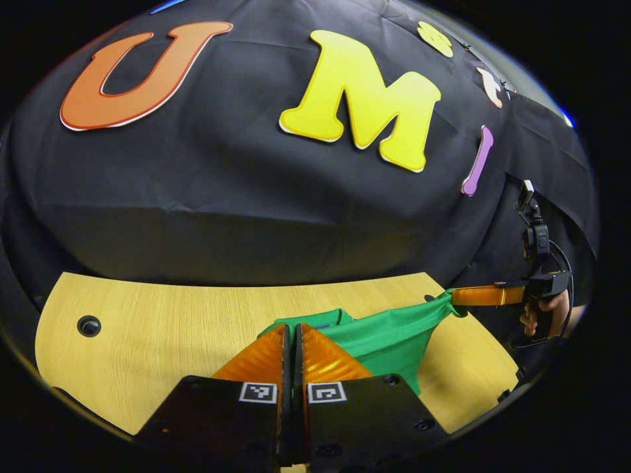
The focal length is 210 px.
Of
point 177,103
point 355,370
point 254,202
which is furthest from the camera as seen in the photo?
point 254,202

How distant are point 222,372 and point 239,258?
298mm

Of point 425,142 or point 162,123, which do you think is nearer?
point 162,123

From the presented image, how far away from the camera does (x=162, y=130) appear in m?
0.190

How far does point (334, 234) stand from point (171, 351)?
1.214 feet

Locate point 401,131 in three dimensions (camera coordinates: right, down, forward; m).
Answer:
(0.171, -0.231, 0.337)

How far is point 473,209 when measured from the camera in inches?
23.95

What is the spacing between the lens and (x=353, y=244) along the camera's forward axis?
447 millimetres

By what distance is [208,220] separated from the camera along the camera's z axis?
0.957ft

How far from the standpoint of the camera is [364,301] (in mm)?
455

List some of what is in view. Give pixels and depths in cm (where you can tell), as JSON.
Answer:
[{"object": "shirt", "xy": [388, 335]}, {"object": "table", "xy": [152, 328], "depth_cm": 22.4}]

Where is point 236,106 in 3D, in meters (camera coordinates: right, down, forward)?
(-0.100, -0.202, 0.219)

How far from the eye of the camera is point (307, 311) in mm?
382

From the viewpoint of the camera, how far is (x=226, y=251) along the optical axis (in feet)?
1.102

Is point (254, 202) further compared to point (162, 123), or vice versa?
point (254, 202)

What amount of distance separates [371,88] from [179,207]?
0.385 metres

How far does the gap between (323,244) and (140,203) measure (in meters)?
0.337

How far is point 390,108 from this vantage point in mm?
302
